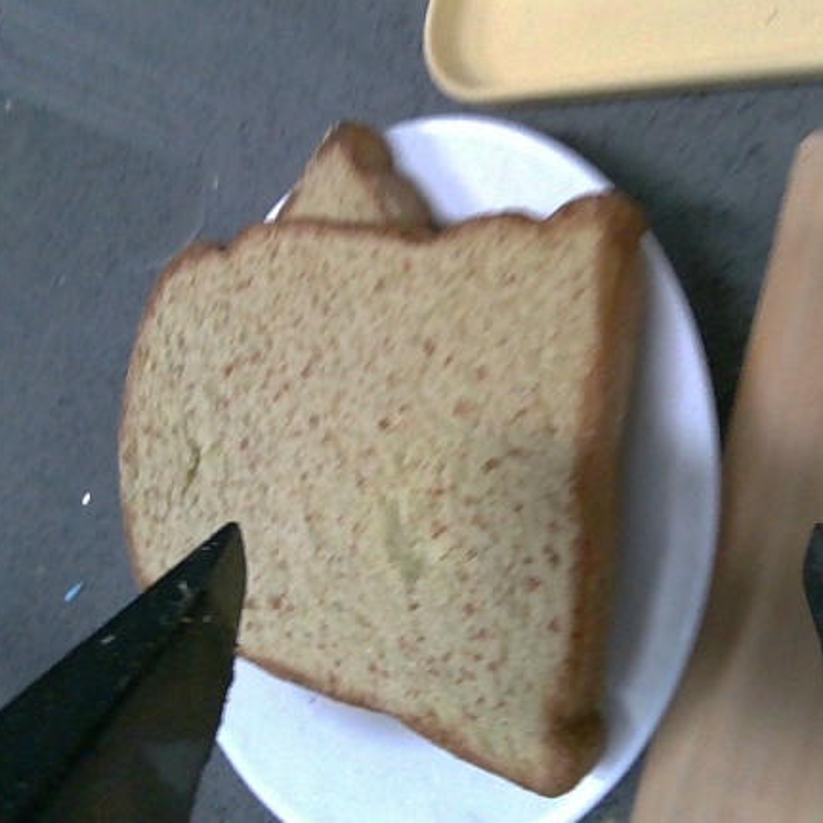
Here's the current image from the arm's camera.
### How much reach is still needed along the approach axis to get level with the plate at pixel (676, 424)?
4.8 centimetres ahead.

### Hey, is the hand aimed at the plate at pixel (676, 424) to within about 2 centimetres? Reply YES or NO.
NO

